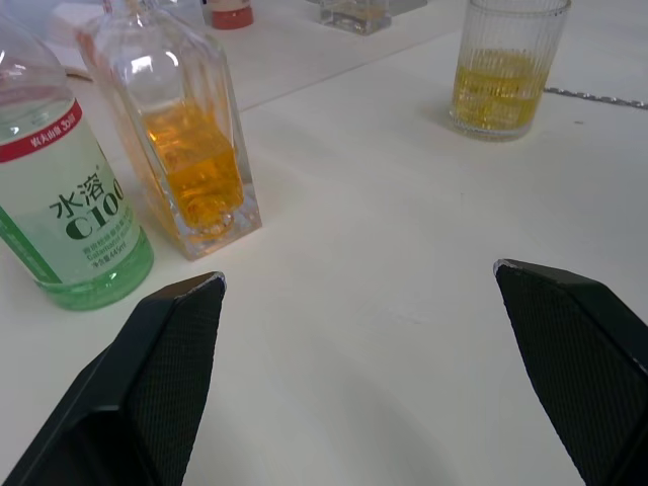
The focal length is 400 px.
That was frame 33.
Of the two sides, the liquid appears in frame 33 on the right.
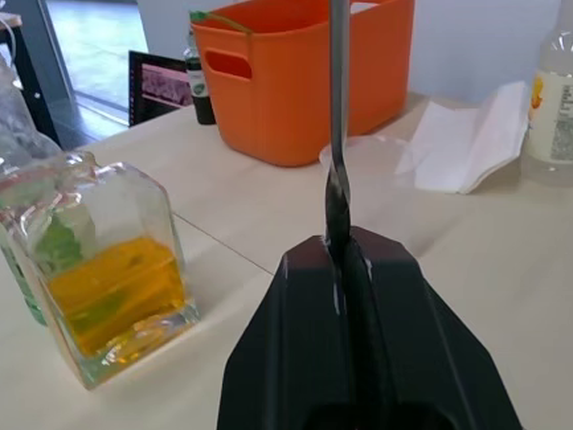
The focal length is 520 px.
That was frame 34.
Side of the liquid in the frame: left.
